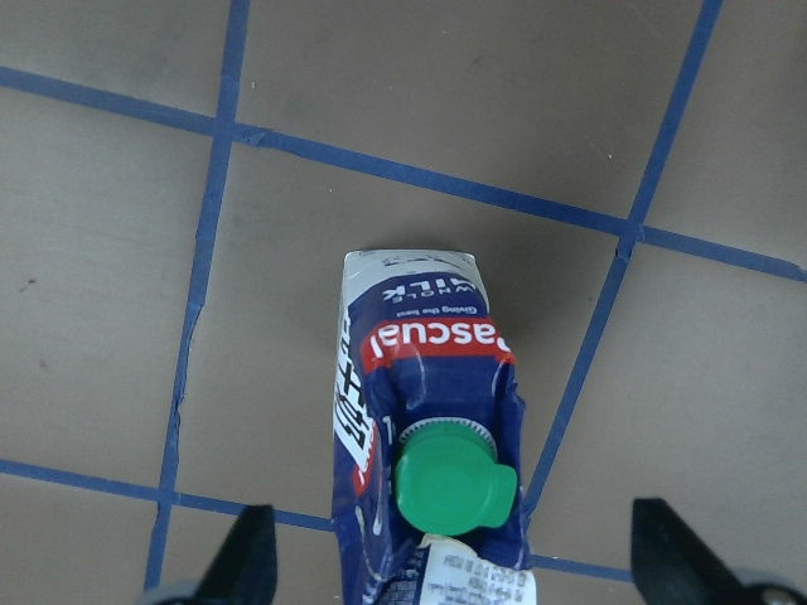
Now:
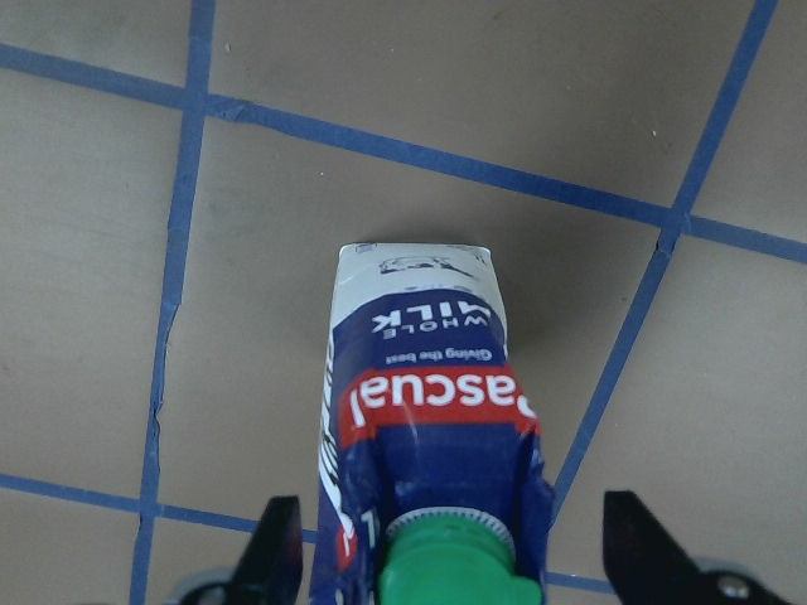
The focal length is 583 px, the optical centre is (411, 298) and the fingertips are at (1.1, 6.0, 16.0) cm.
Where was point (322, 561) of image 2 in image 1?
[341, 494]
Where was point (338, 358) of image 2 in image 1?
[355, 322]
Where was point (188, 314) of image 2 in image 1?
[210, 314]
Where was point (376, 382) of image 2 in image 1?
[390, 328]
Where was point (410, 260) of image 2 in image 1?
[408, 256]
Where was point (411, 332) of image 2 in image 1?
[414, 297]
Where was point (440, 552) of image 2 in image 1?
[442, 443]
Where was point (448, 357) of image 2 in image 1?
[444, 311]
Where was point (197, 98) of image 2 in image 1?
[225, 127]
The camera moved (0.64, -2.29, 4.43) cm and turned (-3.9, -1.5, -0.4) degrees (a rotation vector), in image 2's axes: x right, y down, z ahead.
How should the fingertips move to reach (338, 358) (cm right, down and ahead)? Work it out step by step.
In image 1: (355, 322)
Lens distortion: small
Corrected for the turn = (355, 322) rotated by (3.9, 1.5, 0.4) degrees = (370, 282)
Shift in y = 282 − 358 = -76 px
Pixels from centre = 282 − 298 = -16 px
Depth = (focal length × move down − pixels from centre × move ahead) ÷ shift = (583 × (-2.29) − (-16) × 4.43) ÷ (-76) = (-1335.07 − (-70.88)) ÷ (-76) = -1264.19 ÷ (-76) = 16.6 cm
Right of the camera = (x − centre x) × depth ÷ focal length = (338 − 411) × 16.6 ÷ 583 = -2.1 cm
Down from the camera = (y − centre y) × depth ÷ focal length = (358 − 298) × 16.6 ÷ 583 = 1.7 cm
Offset = (right, down, depth) − fingertips = (-2.1, 1.7, 16.6) − (1.1, 6.0, 16.0) = (-3.2, -4.3, 0.6) cm
If I closed now, would that point be between the fingertips? no
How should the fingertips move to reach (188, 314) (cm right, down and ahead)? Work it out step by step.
In image 1: (210, 314)
Lens distortion: small
Corrected for the turn = (210, 314) rotated by (3.9, 1.5, 0.4) degrees = (227, 273)
Shift in y = 273 − 314 = -41 px
Pixels from centre = 273 − 298 = -25 px
Depth = (focal length × move down − pixels from centre × move ahead) ÷ shift = (583 × (-2.29) − (-25) × 4.43) ÷ (-41) = (-1335.07 − (-110.75)) ÷ (-41) = -1224.32 ÷ (-41) = 29.9 cm
Right of the camera = (x − centre x) × depth ÷ focal length = (188 − 411) × 29.9 ÷ 583 = -11.4 cm
Down from the camera = (y − centre y) × depth ÷ focal length = (314 − 298) × 29.9 ÷ 583 = 0.8 cm
Offset = (right, down, depth) − fingertips = (-11.4, 0.8, 29.9) − (1.1, 6.0, 16.0) = (-12.5, -5.2, 13.9) cm
If I closed now, would that point be between the fingertips? no
